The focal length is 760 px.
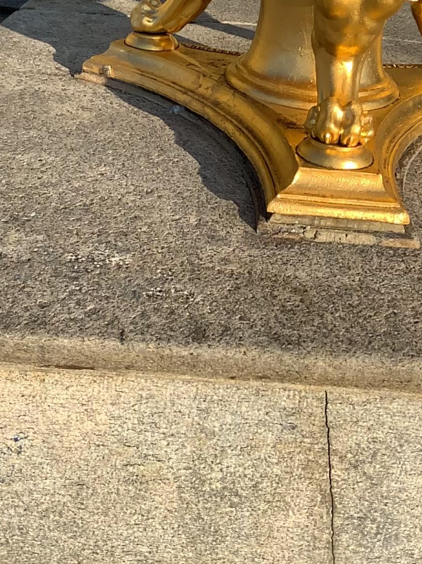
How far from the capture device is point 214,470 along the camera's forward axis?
1.08 meters

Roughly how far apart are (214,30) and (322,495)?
1252 millimetres

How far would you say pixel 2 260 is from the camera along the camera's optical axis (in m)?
0.92

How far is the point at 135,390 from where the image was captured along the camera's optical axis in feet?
3.30

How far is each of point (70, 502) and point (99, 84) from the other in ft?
2.59

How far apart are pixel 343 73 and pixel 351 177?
0.51ft

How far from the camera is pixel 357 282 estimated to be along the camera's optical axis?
936 mm

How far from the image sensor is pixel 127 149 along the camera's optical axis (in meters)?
1.22

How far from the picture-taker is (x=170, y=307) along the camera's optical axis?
86cm

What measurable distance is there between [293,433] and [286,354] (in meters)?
0.26

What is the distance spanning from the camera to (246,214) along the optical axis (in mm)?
1078

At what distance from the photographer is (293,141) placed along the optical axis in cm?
109

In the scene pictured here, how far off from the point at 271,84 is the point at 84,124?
1.07ft

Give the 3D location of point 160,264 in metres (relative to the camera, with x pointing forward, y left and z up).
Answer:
(0.94, 0.06, 0.02)

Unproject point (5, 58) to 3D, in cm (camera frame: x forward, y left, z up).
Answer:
(158, 43, 47)

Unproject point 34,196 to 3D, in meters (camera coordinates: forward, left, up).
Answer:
(1.06, 0.25, 0.12)

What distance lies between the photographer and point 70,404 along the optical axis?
1022 millimetres
